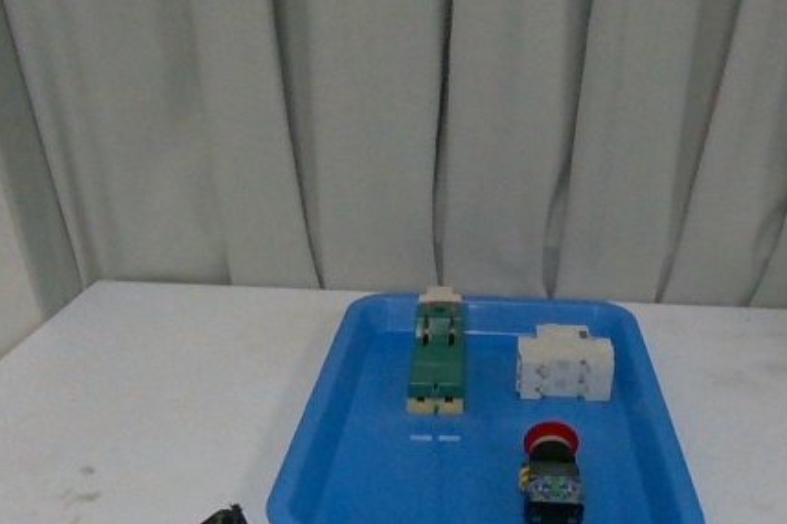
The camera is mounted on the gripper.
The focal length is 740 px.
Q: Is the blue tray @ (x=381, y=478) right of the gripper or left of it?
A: That's left.
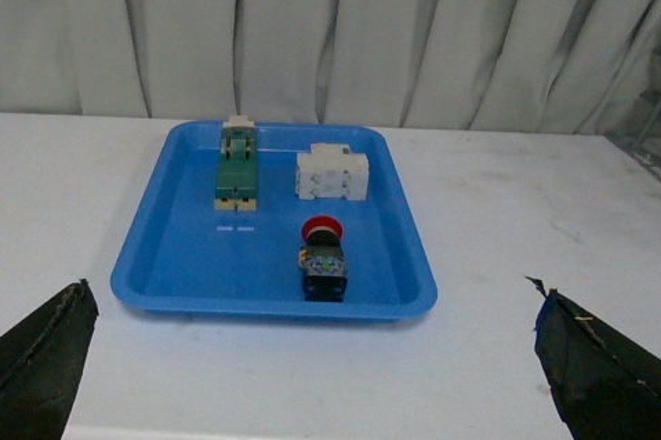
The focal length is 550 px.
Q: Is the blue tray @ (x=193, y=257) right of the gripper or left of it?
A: That's left.
